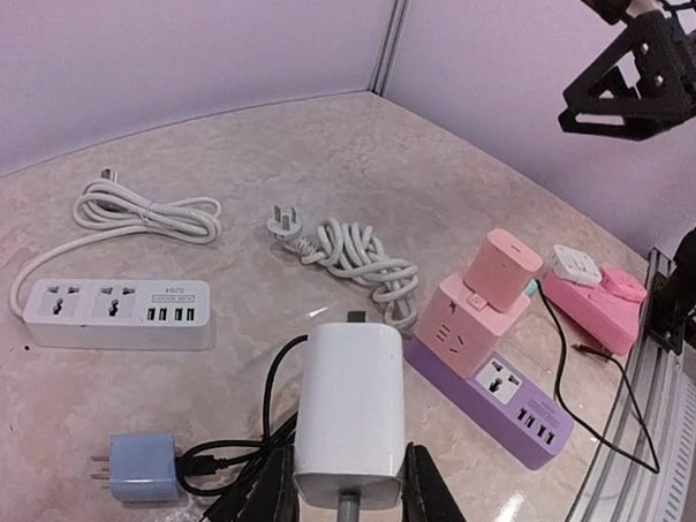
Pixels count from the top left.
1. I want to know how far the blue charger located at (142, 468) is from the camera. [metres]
0.198 m, roughly.
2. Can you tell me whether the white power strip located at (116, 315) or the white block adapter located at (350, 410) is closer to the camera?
The white block adapter is in front.
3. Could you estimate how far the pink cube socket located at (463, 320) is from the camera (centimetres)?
Its depth is about 28.0 cm.
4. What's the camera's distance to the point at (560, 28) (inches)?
24.4 in, roughly.
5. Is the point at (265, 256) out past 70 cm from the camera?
No
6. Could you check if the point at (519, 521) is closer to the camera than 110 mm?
No
